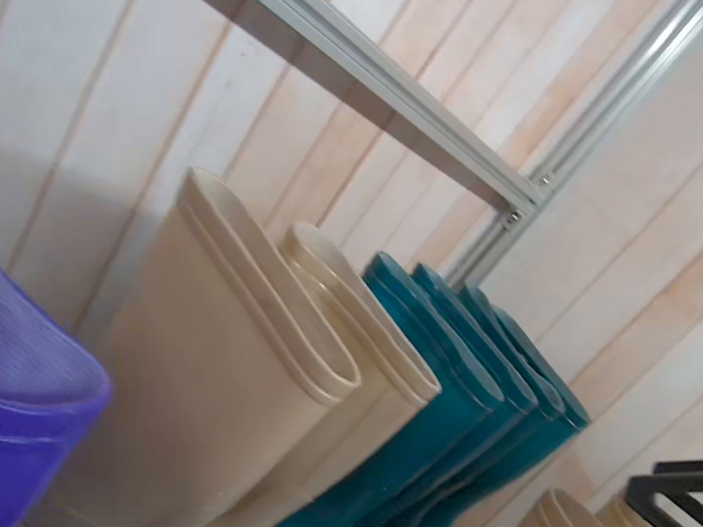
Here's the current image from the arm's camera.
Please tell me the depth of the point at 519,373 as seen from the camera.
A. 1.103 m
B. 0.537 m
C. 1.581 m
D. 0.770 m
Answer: B
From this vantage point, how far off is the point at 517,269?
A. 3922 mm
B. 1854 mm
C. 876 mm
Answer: C
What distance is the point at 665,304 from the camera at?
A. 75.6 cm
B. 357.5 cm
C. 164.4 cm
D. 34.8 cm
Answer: A
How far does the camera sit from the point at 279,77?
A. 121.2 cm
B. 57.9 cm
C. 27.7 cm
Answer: B
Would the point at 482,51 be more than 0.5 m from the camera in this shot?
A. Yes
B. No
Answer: A
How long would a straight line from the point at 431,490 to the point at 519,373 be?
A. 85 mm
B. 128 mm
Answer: B
